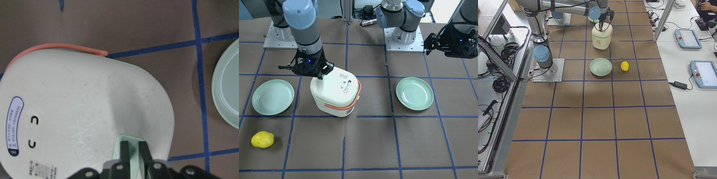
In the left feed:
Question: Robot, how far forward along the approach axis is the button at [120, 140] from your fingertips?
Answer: 0.8 centimeters

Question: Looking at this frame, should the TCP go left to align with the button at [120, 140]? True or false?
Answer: true

